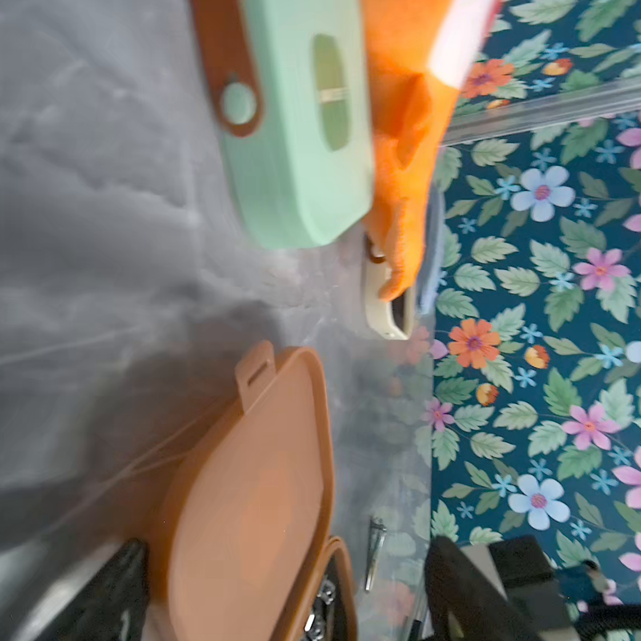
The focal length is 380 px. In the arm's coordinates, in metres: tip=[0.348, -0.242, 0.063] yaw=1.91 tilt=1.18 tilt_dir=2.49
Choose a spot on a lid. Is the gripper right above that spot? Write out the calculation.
Lid: pixel (252, 503)
Spot straight below the gripper: (206, 532)
Error right in the picture ≈ 0.022 m
Error up in the picture ≈ 0.001 m
Picture right, in the arm's axes = (cos(yaw), sin(yaw)) = (cos(1.91), sin(1.91)) = (-0.333, 0.943)
Picture up, in the arm's axes = (-sin(yaw), cos(yaw)) = (-0.943, -0.333)
Move = error right · picture right + error up · picture up = 0.022 · (-0.333, 0.943) + 0.001 · (-0.943, -0.333) = (-0.008, 0.020) m
Goal = tip + move = (0.348, -0.242) + (-0.008, 0.020) = (0.340, -0.222) m
Distance to move = √((-0.008)² + 0.020²) = 0.022 m
Lined up (within 0.02 m)? 0.022 ≥ 0.02, so no
